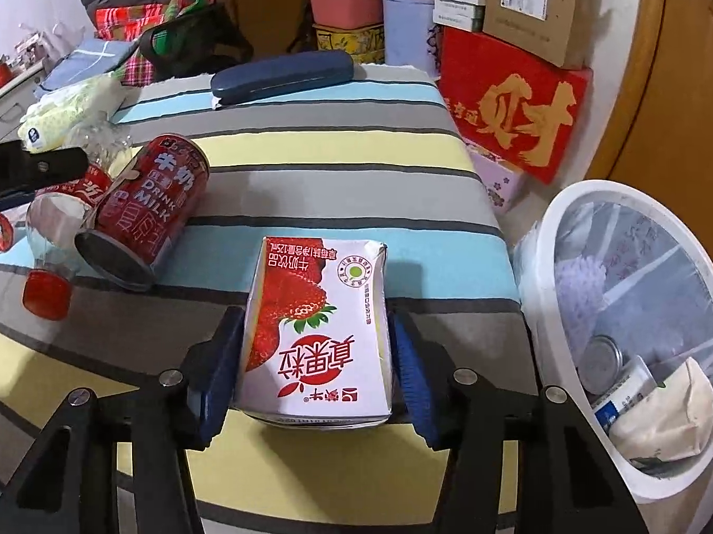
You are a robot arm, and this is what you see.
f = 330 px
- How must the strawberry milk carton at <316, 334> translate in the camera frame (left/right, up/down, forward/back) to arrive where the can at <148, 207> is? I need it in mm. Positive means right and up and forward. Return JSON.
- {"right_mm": -80, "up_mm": 44, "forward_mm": 42}
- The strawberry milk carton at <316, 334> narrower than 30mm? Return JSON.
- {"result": false}
